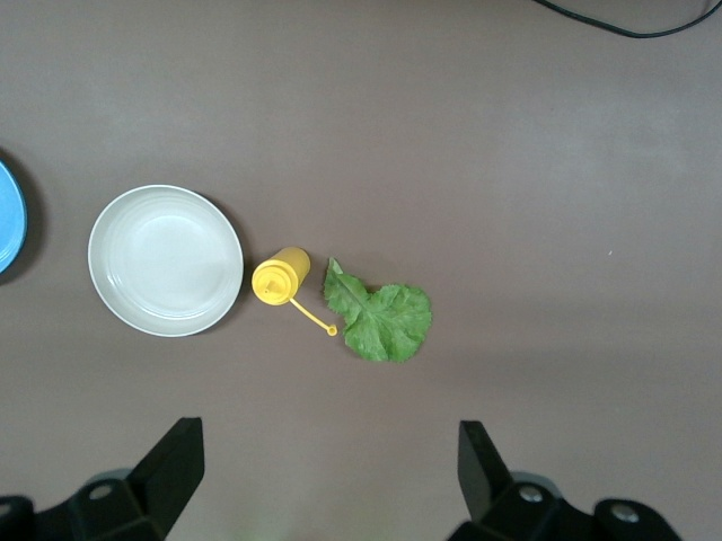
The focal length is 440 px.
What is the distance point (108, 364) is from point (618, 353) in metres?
0.72

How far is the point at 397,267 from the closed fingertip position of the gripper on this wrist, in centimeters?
43.1

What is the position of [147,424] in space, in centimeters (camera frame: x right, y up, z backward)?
(-31.0, -21.8, -62.1)

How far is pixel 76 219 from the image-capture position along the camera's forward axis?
0.57 m

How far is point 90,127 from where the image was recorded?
21.48 inches

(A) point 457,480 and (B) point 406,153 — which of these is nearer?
(B) point 406,153

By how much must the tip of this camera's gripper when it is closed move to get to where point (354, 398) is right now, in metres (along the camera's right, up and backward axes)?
(-0.002, -0.119, -0.455)

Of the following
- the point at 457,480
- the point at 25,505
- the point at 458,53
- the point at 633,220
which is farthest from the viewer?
the point at 457,480

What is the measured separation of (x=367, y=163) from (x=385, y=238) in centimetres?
9.9

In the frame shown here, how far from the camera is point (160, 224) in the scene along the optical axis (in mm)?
564

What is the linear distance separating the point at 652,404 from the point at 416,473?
0.36 meters

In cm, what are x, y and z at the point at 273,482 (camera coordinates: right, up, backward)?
(-13.3, -31.1, -64.1)

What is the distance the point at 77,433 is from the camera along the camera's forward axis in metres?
0.62

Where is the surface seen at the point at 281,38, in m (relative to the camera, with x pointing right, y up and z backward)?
(-0.101, 0.286, -0.530)

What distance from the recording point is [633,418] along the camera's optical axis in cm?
63.1

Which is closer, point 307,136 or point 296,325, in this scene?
point 307,136

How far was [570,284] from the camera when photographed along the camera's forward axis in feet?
1.95

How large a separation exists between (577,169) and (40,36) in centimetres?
68.8

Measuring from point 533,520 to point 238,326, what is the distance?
0.54 meters

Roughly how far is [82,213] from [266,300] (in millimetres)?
315

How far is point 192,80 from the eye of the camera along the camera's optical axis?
0.54 meters

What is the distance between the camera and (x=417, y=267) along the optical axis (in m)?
0.59

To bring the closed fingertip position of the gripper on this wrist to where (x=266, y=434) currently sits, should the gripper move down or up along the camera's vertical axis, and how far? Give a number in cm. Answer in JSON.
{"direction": "down", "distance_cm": 17.4}

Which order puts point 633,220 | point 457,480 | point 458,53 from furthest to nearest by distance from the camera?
point 457,480 → point 633,220 → point 458,53

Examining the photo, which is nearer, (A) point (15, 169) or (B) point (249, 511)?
(A) point (15, 169)

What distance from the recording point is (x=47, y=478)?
63.3 centimetres

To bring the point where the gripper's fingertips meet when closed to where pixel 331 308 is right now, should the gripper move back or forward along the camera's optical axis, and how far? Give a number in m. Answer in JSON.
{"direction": "forward", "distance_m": 0.418}
